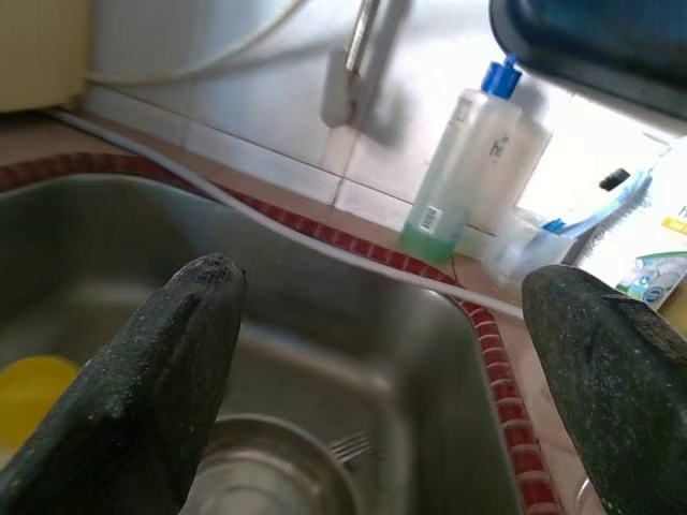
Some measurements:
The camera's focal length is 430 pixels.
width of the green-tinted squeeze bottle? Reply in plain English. Probably around 5.5 cm.
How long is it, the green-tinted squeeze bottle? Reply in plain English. Probably 21.4 cm.
